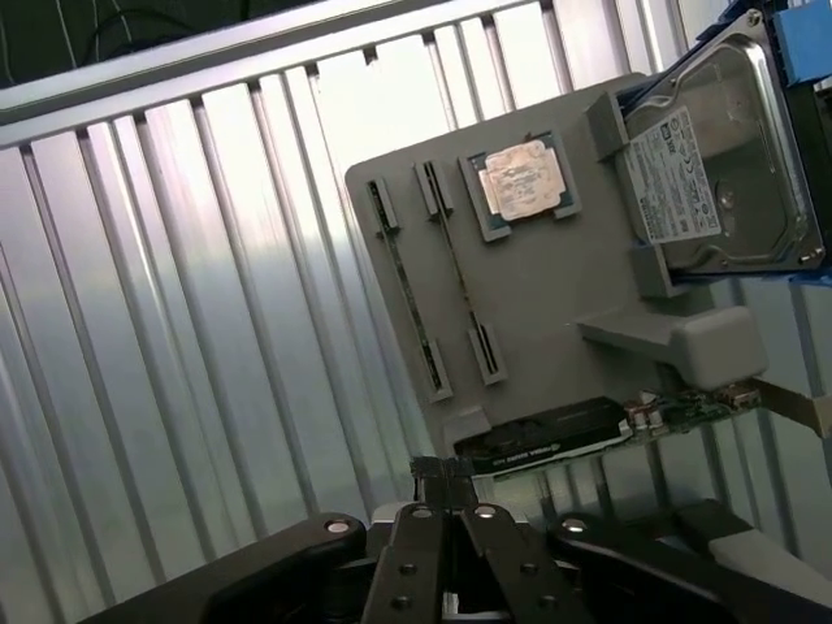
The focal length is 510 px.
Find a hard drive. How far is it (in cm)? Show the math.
Location: (709, 165)
Edges: (682, 62), (738, 272)
Size in pixels = sqrt((738 - 682)**2 + (272 - 62)**2) = 217 px
Physical size ~ 10.1 cm
Distance from the camera = focal length * physical size / size in pixels = 510 * 10.1 / 217 = 23.7 cm
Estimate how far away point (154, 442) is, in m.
0.351
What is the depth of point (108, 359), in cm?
34.8
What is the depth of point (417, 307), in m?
0.336
